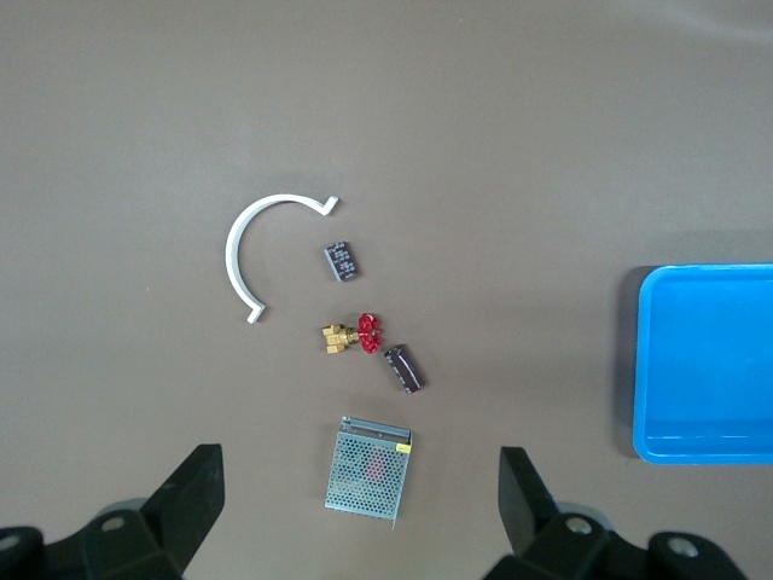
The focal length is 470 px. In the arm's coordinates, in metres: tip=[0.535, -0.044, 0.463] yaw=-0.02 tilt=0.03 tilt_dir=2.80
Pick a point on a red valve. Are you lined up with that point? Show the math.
Red valve: pixel (368, 331)
Where the gripper would land: (392, 313)
Offset right in the picture ≈ -0.030 m
Offset up in the picture ≈ -0.017 m
Picture right, in the arm's axes = (cos(yaw), sin(yaw)) = (cos(-0.02), sin(-0.02)) = (1.000, -0.020)
Picture up, in the arm's axes = (-sin(yaw), cos(yaw)) = (0.020, 1.000)
Move = offset right × picture right + offset up × picture up = -0.030 × (1.000, -0.020) + (-0.017) × (0.020, 1.000) = (-0.030, -0.016) m
Goal = tip + move = (0.535, -0.044) + (-0.030, -0.016) = (0.505, -0.060) m
Distance to move = √((-0.030)² + (-0.016)²) = 0.034 m
Lined up (within 0.02 m)? 0.034 ≥ 0.02, so no
